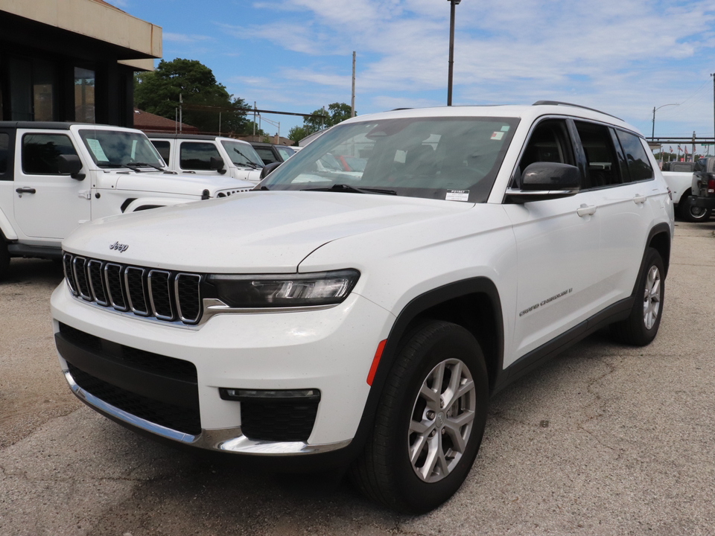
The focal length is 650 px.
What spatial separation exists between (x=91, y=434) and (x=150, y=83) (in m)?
79.6

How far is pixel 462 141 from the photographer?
349 centimetres

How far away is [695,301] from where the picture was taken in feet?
23.5

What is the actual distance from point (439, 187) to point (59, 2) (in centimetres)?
1459

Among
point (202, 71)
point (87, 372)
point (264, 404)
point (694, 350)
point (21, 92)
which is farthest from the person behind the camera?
point (202, 71)

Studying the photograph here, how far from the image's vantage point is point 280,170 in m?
4.09

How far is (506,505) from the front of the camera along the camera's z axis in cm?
280

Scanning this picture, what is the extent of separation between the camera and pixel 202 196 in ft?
23.9

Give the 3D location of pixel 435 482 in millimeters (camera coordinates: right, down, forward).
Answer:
(319, 881, 2682)

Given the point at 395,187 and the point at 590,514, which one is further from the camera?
the point at 395,187

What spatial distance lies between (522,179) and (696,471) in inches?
63.7

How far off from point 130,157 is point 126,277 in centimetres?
620

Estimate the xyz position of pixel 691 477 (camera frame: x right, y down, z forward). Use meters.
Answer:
(1.55, 0.97, 3.04)

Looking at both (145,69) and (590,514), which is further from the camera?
(145,69)

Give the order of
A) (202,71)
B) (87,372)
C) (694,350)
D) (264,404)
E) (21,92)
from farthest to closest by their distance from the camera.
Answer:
(202,71) > (21,92) > (694,350) > (87,372) > (264,404)

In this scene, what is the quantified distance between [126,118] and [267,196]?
674 inches

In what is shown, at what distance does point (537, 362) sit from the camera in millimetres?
3461

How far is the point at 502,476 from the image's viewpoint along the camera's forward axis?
305 cm

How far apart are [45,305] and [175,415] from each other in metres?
4.74

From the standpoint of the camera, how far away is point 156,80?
76.4 metres

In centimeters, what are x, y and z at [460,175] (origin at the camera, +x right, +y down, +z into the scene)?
(52, -47, 329)

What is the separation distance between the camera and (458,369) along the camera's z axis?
8.89ft
